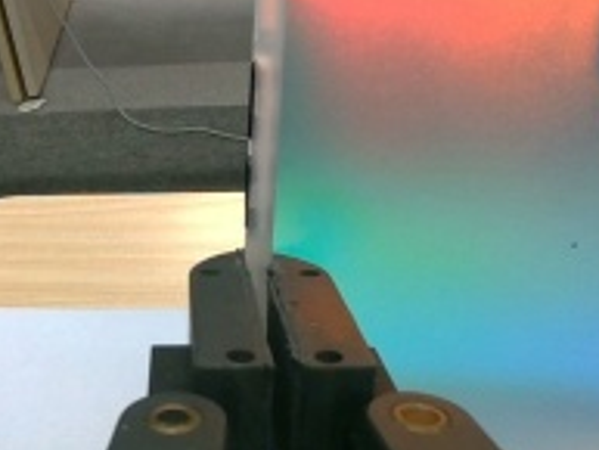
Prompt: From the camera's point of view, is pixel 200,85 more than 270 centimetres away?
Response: nope

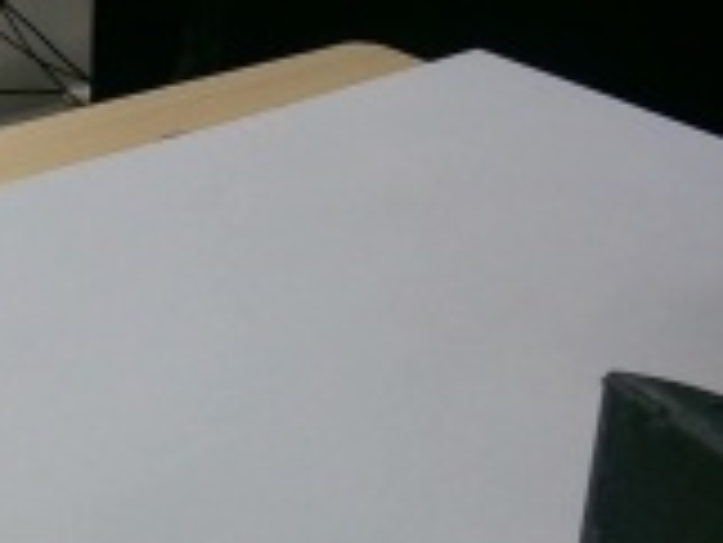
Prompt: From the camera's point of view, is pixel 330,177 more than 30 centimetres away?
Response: yep

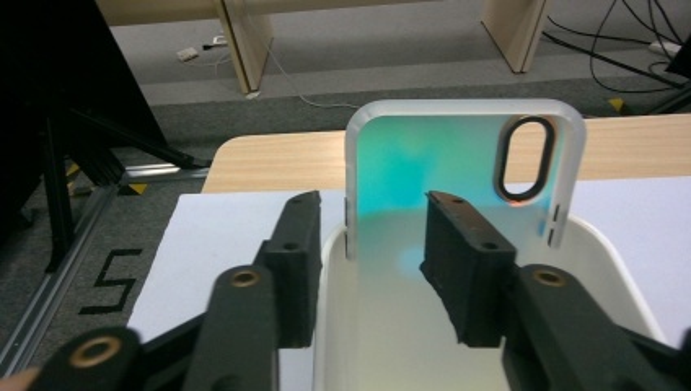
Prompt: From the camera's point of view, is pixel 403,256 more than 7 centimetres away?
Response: yep

